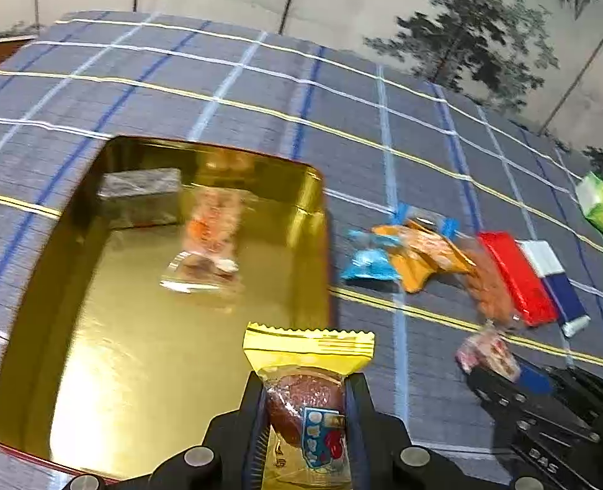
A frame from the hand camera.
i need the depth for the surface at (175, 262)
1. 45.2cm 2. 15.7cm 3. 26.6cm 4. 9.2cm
3. 26.6cm
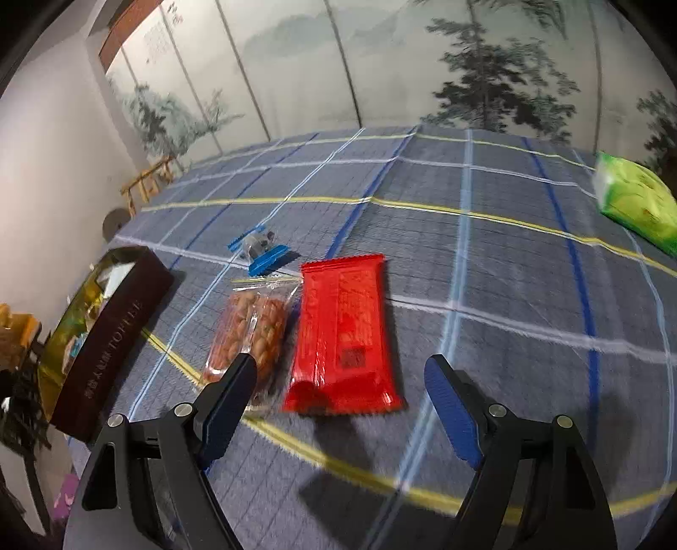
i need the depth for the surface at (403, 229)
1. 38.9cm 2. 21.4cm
2. 21.4cm
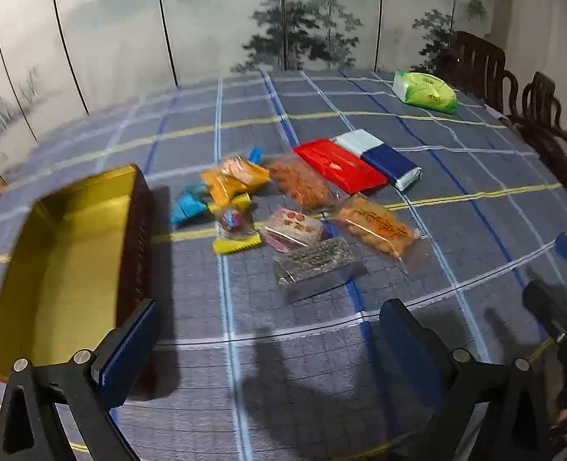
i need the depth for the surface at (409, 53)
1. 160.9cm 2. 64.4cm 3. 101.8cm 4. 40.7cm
3. 101.8cm
